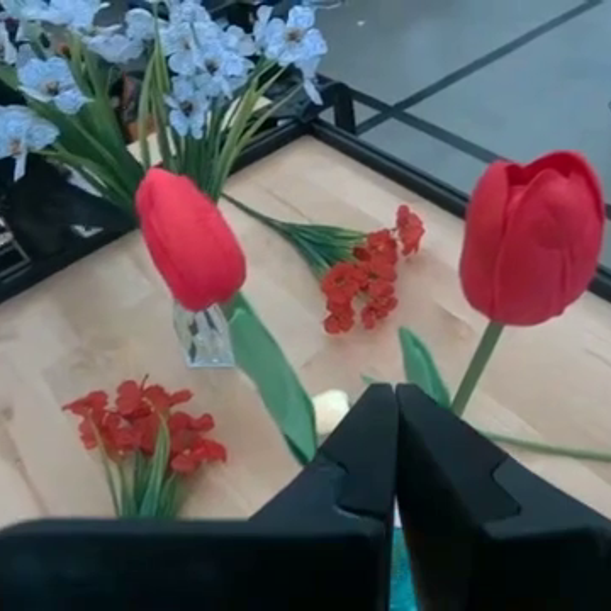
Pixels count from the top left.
Looking at this image, is the red flower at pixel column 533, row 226 placed to the right or the left of the broad green leaf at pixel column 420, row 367?
Answer:
right
Quick check: is the red flower more than 0.01 meters wide?
Answer:
Yes.
To get to the broad green leaf, what vertical direction in the photo does the red flower need to move in?
Answer:
down
Is the red flower a place that the broad green leaf reaches by moving closer to the camera or farther from the camera?
Answer:
closer
